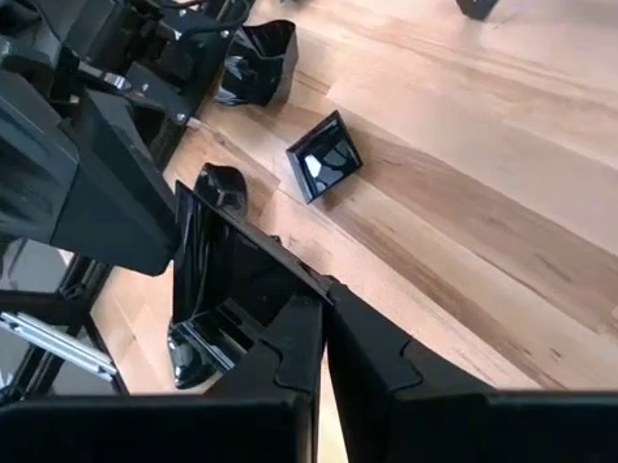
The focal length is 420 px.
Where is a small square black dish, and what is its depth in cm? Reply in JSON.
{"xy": [323, 155], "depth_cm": 37.4}
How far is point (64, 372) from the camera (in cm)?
60.5
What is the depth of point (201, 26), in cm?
48.1
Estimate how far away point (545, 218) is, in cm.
27.0
